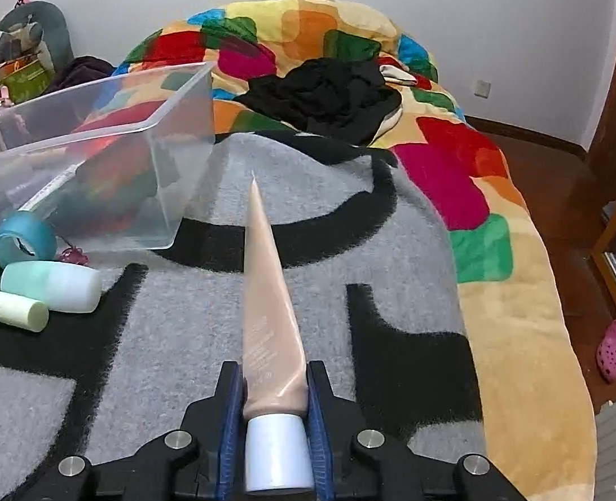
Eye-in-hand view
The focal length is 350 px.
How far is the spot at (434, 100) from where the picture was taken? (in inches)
25.7 inches
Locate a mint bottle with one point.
(50, 286)
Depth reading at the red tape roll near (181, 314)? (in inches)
I don't see any red tape roll in this image.
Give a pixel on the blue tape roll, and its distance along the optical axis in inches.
(22, 238), 5.4 inches
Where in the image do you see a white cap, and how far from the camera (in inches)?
(279, 455), 3.4 inches
